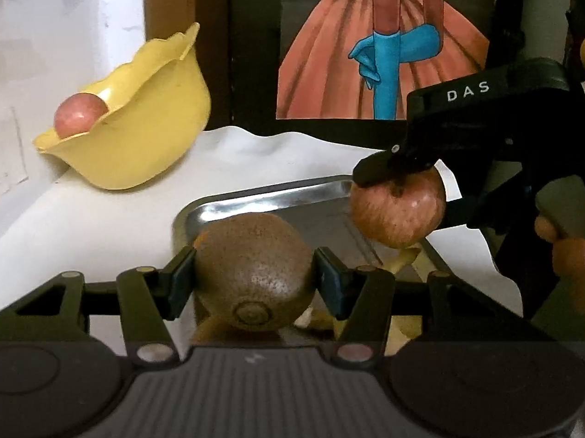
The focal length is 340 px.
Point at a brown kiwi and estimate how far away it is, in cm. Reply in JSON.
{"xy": [252, 278], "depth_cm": 12.1}
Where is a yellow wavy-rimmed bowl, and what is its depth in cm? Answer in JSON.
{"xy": [137, 138], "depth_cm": 29.1}
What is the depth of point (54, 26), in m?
0.340
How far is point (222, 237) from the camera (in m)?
0.132
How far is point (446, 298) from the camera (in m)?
0.075
